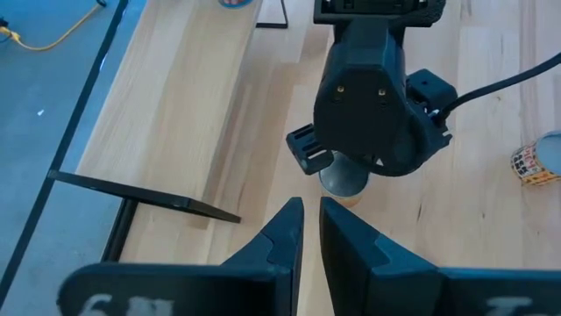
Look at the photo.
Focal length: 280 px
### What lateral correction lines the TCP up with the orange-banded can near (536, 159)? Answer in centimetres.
For the orange-banded can near (536, 159): 33.6cm right.

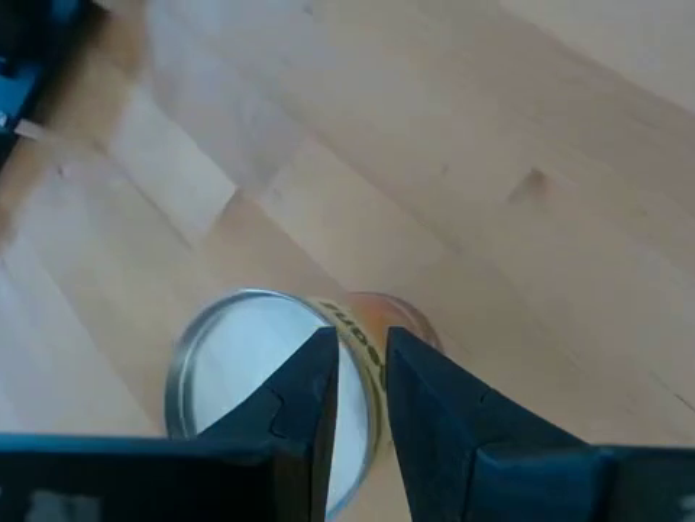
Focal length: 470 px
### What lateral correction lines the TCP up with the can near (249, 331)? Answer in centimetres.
For the can near (249, 331): 3.1cm left.

